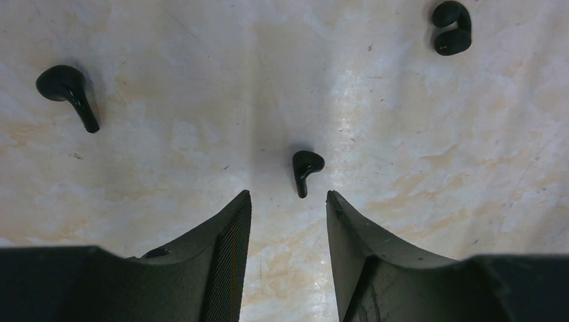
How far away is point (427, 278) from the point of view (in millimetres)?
46

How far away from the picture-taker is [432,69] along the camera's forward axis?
165 millimetres

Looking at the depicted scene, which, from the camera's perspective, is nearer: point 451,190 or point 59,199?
point 59,199

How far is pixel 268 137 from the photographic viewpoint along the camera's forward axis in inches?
6.38

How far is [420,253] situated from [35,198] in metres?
0.184

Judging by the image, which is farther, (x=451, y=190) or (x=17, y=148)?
(x=451, y=190)

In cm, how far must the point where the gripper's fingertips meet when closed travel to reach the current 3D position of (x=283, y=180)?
2.7

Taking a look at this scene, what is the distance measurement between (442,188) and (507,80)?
0.078 metres

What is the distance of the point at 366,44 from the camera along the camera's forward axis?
152 millimetres

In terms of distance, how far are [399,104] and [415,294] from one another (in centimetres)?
13.8

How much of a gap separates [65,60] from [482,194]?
0.870ft

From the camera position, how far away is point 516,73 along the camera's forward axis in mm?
176

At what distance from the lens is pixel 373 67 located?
15.8cm

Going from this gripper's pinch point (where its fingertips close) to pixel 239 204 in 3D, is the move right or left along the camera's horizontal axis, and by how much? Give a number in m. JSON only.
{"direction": "left", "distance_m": 0.021}

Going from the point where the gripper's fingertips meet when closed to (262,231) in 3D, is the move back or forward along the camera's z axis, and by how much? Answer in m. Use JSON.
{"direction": "forward", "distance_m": 0.037}

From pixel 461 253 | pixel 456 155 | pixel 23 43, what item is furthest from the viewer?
pixel 461 253

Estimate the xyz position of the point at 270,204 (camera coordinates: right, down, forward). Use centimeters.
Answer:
(-1.1, 2.7, 18.0)

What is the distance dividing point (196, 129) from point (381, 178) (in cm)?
11.8

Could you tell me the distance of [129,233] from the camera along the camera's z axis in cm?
16.9

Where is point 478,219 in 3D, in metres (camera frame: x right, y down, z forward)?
(0.145, 0.045, 0.221)

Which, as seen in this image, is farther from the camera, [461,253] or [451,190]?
[461,253]

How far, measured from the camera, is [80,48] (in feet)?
0.421

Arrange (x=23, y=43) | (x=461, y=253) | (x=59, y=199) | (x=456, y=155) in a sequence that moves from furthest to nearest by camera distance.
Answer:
(x=461, y=253) > (x=456, y=155) > (x=59, y=199) > (x=23, y=43)

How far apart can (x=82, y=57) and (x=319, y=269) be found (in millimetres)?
187

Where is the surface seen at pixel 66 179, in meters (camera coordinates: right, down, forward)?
(-0.117, 0.010, 0.150)

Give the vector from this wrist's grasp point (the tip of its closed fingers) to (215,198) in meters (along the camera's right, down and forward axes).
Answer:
(-0.044, 0.003, 0.021)

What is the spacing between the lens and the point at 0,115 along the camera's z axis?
13.3 cm
